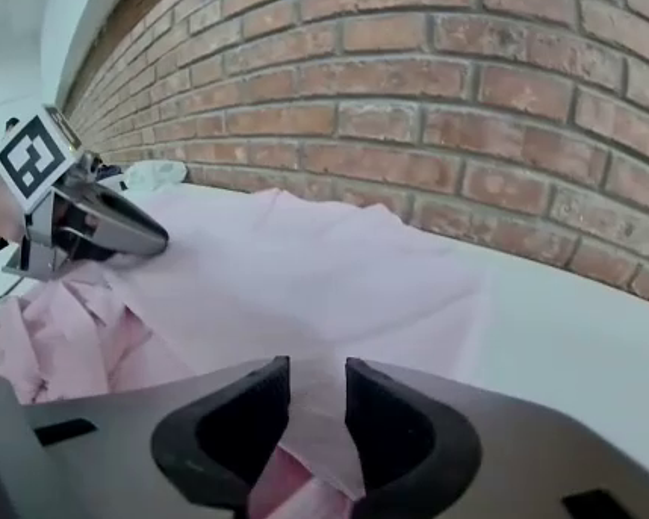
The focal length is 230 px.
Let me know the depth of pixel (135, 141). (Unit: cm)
62.3
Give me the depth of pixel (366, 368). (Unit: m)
0.099
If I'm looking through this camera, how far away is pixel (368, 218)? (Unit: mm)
287
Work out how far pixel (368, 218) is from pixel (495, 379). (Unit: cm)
21.8
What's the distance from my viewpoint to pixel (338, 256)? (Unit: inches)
8.9
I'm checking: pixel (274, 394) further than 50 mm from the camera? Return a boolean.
true
